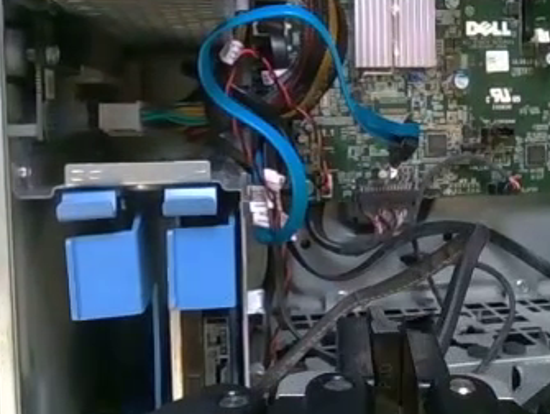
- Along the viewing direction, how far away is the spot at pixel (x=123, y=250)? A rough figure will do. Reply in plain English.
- The estimated depth of the spot at pixel (x=123, y=250) from the camera is 21 cm.
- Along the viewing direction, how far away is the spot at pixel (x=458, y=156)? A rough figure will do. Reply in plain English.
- The estimated depth of the spot at pixel (x=458, y=156) from the camera is 35 cm.
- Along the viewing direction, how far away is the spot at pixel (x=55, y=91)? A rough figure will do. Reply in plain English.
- The estimated depth of the spot at pixel (x=55, y=91) from the camera is 22 cm.
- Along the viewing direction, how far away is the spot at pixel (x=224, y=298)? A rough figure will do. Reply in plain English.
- The estimated depth of the spot at pixel (x=224, y=298) from the camera is 21 cm.
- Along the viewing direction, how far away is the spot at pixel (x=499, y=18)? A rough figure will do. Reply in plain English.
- The estimated depth of the spot at pixel (x=499, y=18) from the camera is 34 cm.
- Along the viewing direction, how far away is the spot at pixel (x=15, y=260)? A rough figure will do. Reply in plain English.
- The estimated depth of the spot at pixel (x=15, y=260) from the camera is 20 cm.
